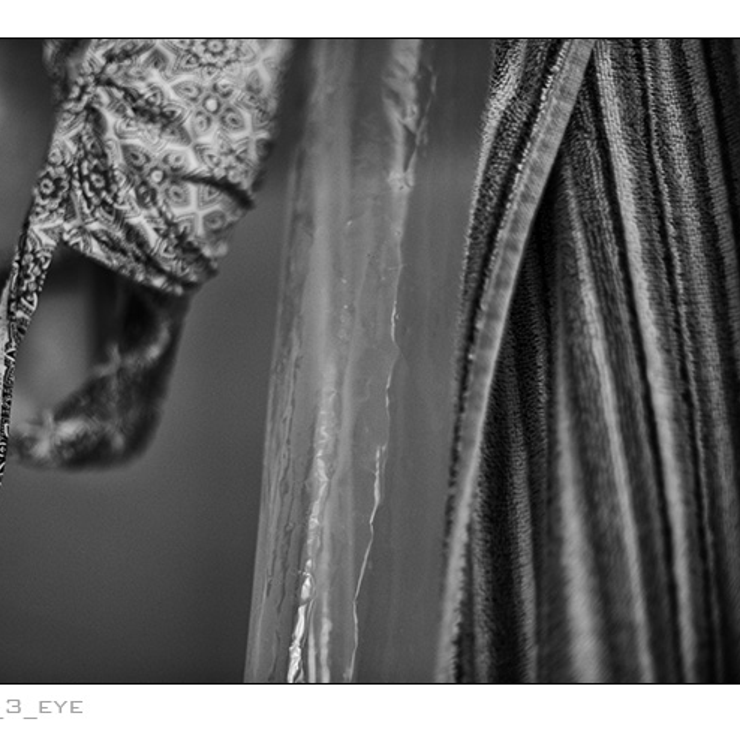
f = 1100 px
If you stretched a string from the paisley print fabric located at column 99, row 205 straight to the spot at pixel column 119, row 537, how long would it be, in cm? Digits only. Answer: 22.6
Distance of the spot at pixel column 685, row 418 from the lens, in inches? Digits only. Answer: 26.8
